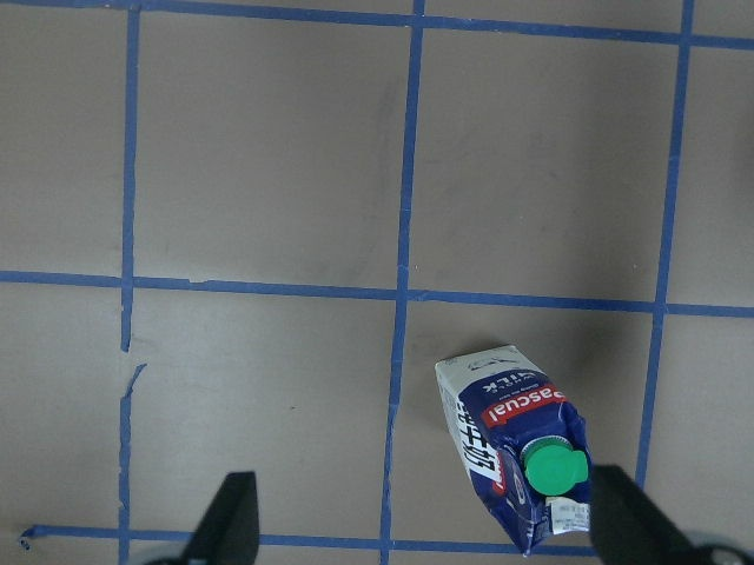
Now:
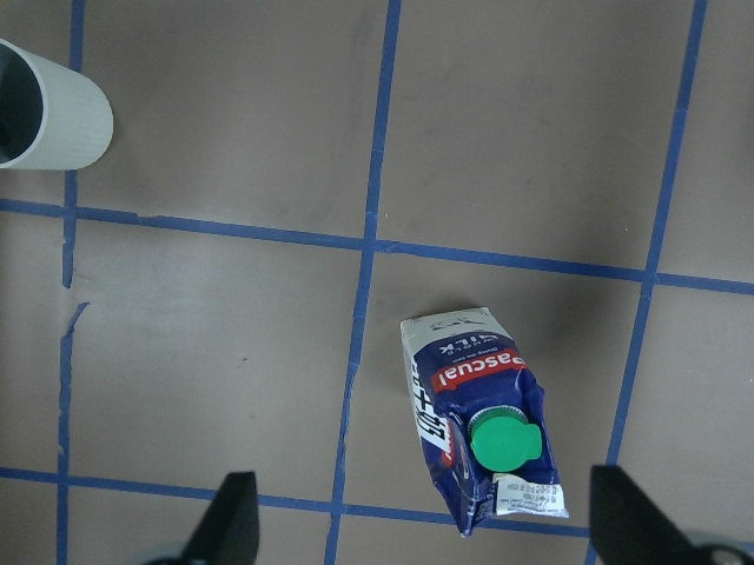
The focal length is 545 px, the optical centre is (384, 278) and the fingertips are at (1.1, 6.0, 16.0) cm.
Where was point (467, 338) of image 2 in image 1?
[507, 376]
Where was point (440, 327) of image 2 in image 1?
[477, 367]
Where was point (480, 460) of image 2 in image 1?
[535, 486]
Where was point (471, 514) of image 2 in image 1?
[531, 535]
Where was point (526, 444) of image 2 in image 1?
[573, 469]
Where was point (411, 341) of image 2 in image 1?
[452, 382]
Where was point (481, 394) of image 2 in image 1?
[529, 427]
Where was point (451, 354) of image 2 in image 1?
[496, 392]
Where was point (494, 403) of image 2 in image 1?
[542, 434]
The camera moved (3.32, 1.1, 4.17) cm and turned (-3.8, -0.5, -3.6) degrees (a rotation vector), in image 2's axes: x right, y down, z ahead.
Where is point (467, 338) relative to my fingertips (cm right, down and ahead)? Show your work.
In image 1: (507, 376)
Lens distortion: small
With the camera's turn undone = (507, 376) rotated by (3.8, 0.5, 3.6) degrees = (506, 347)
Shift in x = 506 - 467 = 39 px
Pixels from centre = 506 - 384 = 122 px
Depth = (focal length × move right - pixels from centre × move ahead) / shift = (545 × 3.32 - 122 × 4.17) / 39 = (1809.4 - 508.74) / 39 = 1300.66 / 39 = 33.4 cm
Right of the camera = (x - centre x) × depth / focal length = (467 - 384) × 33.4 / 545 = 5.1 cm
Down from the camera = (y - centre y) × depth / focal length = (338 - 278) × 33.4 / 545 = 3.7 cm
Offset = (right, down, depth) - fingertips = (5.1, 3.7, 33.4) - (1.1, 6.0, 16.0) = (4.0, -2.3, 17.4) cm
If I closed now, would that point be between the fingertips? no
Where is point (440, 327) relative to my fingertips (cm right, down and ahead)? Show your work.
In image 1: (477, 367)
Lens distortion: small
With the camera's turn undone = (477, 367) rotated by (3.8, 0.5, 3.6) degrees = (476, 336)
Shift in x = 476 - 440 = 36 px
Pixels from centre = 476 - 384 = 92 px
Depth = (focal length × move right - pixels from centre × move ahead) / shift = (545 × 3.32 - 92 × 4.17) / 36 = (1809.4 - 383.64) / 36 = 1425.76 / 36 = 39.6 cm
Right of the camera = (x - centre x) × depth / focal length = (440 - 384) × 39.6 / 545 = 4.1 cm
Down from the camera = (y - centre y) × depth / focal length = (327 - 278) × 39.6 / 545 = 3.6 cm
Offset = (right, down, depth) - fingertips = (4.1, 3.6, 39.6) - (1.1, 6.0, 16.0) = (3.0, -2.4, 23.6) cm
If I closed now, would that point be between the fingertips? no
